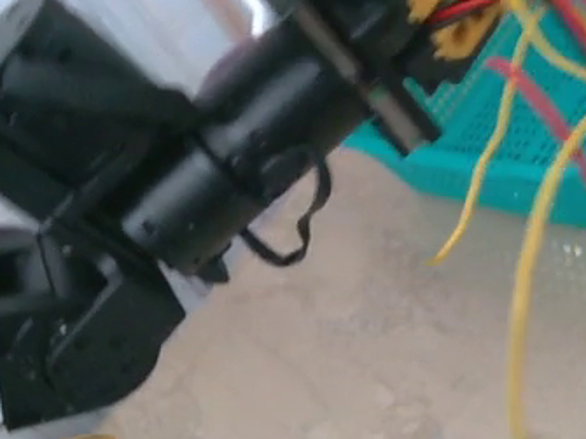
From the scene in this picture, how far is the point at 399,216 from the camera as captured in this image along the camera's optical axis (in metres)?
0.659

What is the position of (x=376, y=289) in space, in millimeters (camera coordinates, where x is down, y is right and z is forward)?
(62, 75, 612)

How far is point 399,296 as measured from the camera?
59.3 cm

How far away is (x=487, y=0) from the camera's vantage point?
265mm

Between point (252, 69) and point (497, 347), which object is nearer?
point (252, 69)

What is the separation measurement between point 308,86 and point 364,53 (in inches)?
1.02

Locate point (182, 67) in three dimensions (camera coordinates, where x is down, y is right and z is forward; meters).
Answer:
(-0.161, -0.115, 0.739)

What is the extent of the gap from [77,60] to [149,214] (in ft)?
0.216

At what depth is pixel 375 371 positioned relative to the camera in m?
0.554

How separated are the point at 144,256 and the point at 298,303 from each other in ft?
1.246

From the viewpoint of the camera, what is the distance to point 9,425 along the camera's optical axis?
0.284 meters

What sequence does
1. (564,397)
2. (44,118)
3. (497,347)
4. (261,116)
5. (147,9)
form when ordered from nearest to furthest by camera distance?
(44,118) < (261,116) < (564,397) < (497,347) < (147,9)

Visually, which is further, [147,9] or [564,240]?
[147,9]

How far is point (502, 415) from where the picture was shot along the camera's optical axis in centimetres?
46.8

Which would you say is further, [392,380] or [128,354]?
[392,380]

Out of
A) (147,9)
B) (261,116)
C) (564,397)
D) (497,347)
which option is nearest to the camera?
(261,116)

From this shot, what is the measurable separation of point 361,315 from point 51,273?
1.176 feet

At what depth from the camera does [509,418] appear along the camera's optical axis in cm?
45.9

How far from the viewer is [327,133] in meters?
0.285

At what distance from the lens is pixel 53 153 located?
0.257 metres

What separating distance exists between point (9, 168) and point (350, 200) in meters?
0.488

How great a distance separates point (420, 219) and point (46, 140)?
1.445 ft

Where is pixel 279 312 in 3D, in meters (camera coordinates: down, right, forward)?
(0.088, -0.012, 0.662)
